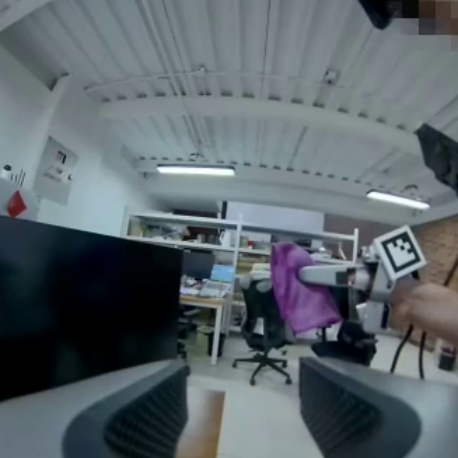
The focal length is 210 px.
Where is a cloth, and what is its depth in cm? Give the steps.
Pixel: (303, 287)
Edge pixels: (286, 241), (315, 330)
Size in the image = √((315 − 286)² + (330 − 241)²) = 94 px
Physical size ≈ 14.4 cm
Depth = focal length × physical size ÷ size in the image = 210 × 14.4 ÷ 94 = 32.2 cm
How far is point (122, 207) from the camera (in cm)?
308.7
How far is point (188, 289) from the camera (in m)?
2.38
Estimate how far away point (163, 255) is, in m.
0.49
